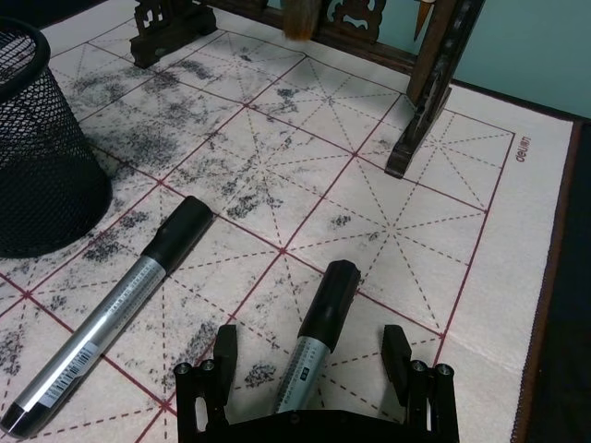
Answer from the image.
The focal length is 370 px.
Which has the larger depth value, the spot at pixel (499, 116) or the spot at pixel (427, 53)? Use a full sentence.
Of the pair the spot at pixel (499, 116) and the spot at pixel (427, 53), the one farther out is the spot at pixel (499, 116).
I'm trying to tell which is farther from the camera, the spot at pixel (545, 366) or the spot at pixel (356, 53). Use a full sentence.
For the spot at pixel (545, 366) versus the spot at pixel (356, 53), the deeper object is the spot at pixel (356, 53).
depth from camera for the spot at pixel (184, 293)
(Unit: centimetres) Use a full sentence.
The spot at pixel (184, 293) appears at a camera distance of 20.0 cm.
